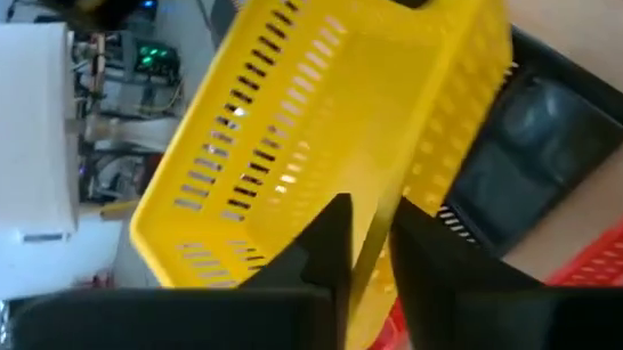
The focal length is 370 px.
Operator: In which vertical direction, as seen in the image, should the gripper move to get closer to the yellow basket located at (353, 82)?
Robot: up
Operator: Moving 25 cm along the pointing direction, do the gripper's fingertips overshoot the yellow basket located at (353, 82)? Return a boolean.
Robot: True
